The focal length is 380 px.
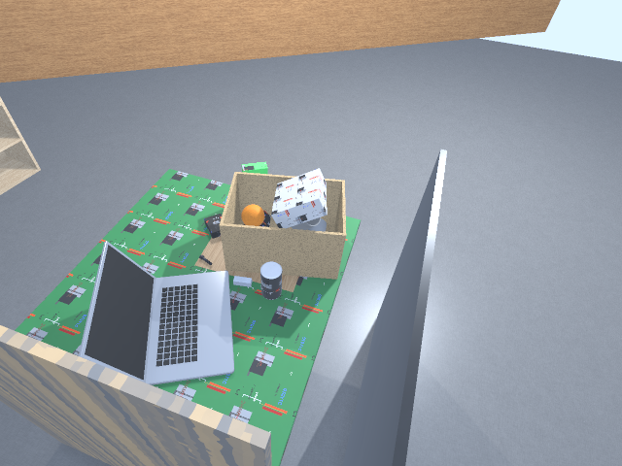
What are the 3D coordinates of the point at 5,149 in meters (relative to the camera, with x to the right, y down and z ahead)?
(-1.879, -0.515, 2.268)

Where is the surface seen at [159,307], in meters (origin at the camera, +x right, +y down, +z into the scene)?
(-0.470, 0.230, 1.163)

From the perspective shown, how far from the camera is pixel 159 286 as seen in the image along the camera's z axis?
3.978 ft

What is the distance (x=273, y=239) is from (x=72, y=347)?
0.653 meters

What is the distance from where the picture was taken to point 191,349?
1079 millimetres

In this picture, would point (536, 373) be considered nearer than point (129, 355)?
No

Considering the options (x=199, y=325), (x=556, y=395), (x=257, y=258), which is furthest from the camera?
(x=556, y=395)

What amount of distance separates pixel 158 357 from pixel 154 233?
501 millimetres

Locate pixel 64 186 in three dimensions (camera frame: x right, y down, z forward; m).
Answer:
(-1.614, -0.301, 2.430)

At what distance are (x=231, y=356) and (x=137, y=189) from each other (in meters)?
1.779

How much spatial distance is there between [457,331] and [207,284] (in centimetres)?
130.5

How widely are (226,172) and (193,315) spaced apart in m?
1.655

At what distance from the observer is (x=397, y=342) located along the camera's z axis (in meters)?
0.947

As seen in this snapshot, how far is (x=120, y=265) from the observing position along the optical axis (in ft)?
3.573

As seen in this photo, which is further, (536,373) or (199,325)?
(536,373)

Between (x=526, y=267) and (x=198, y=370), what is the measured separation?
1.965 m

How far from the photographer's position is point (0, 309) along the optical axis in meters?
1.809

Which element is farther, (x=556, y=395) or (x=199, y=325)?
(x=556, y=395)

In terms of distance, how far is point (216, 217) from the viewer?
141.6 centimetres

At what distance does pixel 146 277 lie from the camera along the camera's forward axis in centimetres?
118.6

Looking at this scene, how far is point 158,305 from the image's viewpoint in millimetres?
1167

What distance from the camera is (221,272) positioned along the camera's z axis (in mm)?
1270

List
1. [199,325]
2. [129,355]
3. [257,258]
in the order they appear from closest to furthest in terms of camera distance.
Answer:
[129,355] < [199,325] < [257,258]
